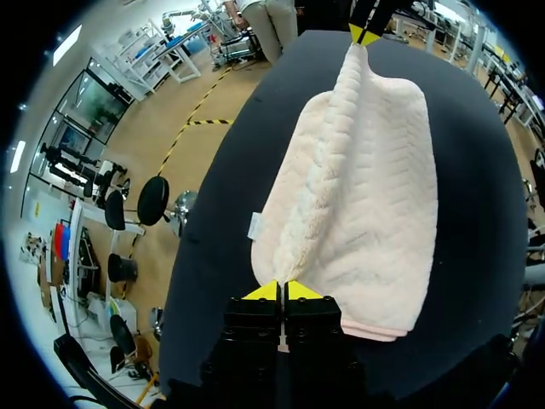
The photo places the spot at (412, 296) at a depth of 11.6 cm.
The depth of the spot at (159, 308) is 102.2 cm.
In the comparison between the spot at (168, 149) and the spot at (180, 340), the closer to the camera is the spot at (180, 340).
